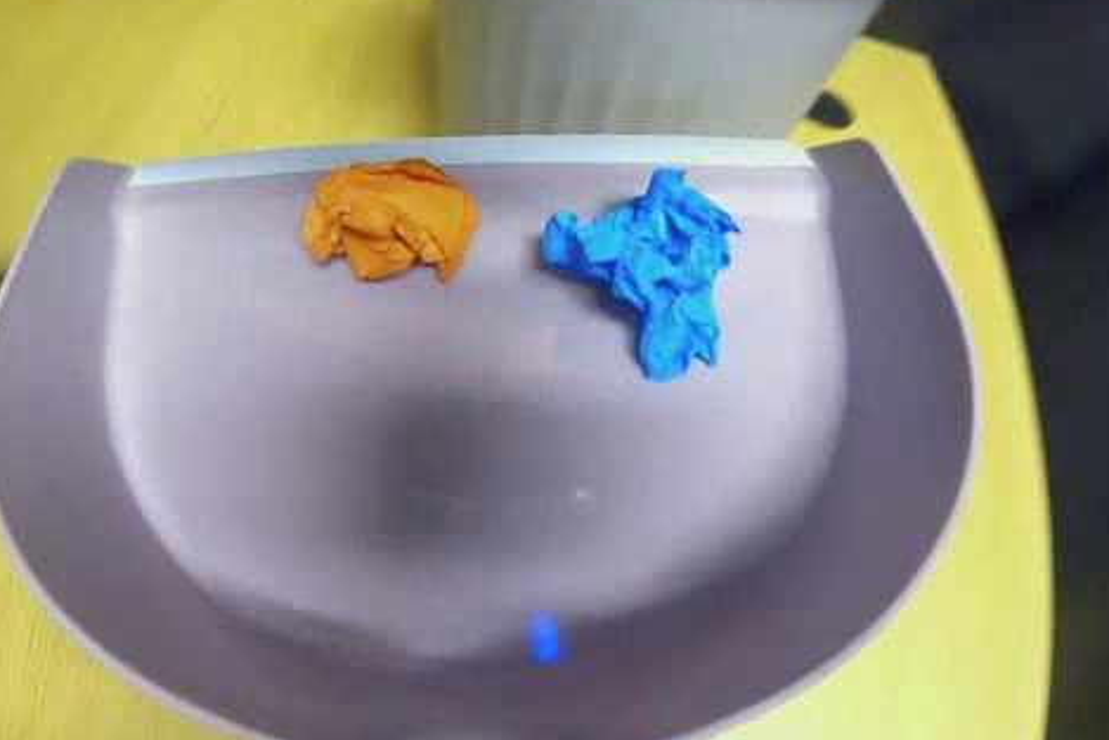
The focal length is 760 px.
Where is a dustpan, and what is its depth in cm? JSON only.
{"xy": [485, 457], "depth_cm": 17.3}
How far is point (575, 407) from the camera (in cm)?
17.5
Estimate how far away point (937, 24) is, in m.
0.502
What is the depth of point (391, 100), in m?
0.465
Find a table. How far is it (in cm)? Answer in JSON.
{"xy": [102, 81], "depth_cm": 47.4}
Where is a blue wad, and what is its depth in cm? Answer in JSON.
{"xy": [651, 263], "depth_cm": 17.4}
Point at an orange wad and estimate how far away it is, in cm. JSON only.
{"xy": [391, 221], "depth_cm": 18.0}
